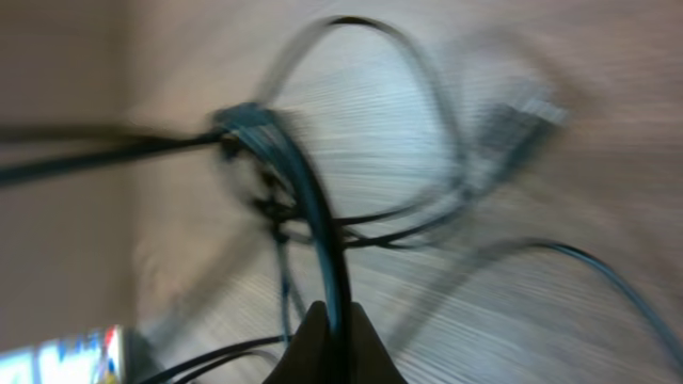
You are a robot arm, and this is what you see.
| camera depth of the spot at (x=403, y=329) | 21.7 cm |
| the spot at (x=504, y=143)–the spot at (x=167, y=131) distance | 52.7 cm |
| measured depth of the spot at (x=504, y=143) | 16.5 cm |
